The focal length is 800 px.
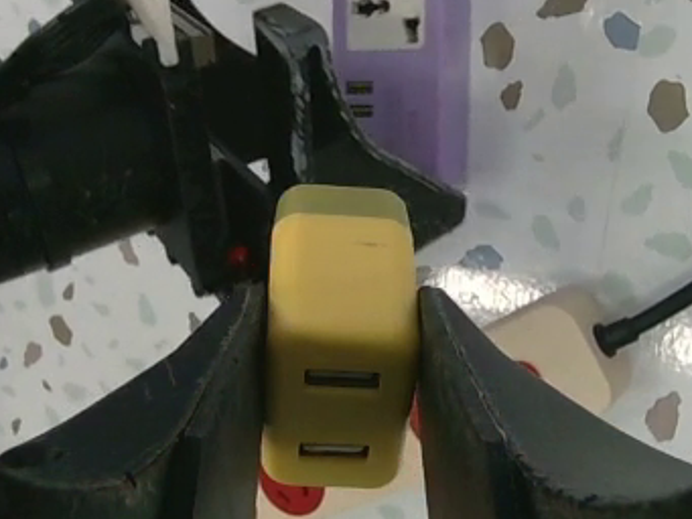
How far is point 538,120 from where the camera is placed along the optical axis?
319 mm

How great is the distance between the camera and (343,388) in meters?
0.14

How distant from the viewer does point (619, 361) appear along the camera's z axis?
0.31 metres

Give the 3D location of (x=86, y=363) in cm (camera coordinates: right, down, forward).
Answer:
(-15.5, 6.2, 48.1)

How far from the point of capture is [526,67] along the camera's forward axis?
1.044ft

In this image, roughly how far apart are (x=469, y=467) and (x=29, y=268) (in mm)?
178

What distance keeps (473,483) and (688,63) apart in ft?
0.85

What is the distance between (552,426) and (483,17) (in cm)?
26.9

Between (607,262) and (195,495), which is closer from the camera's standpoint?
(195,495)

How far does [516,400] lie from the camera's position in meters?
0.09

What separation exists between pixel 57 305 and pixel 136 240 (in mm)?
82

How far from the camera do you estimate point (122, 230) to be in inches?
9.19

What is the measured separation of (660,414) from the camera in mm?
313

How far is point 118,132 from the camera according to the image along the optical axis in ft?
0.72

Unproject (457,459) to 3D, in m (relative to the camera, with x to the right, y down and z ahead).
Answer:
(0.012, 0.021, 0.087)

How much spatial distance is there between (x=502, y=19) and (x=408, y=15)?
0.04 m

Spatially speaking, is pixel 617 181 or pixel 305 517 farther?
pixel 305 517

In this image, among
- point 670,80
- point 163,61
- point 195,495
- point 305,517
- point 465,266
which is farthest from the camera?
point 305,517

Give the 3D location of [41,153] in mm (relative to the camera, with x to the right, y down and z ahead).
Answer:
(-80, -28, 209)

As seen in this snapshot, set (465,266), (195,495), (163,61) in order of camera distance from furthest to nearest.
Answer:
1. (465,266)
2. (163,61)
3. (195,495)

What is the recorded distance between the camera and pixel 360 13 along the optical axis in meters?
0.32

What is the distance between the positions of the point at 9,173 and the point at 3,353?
353 mm
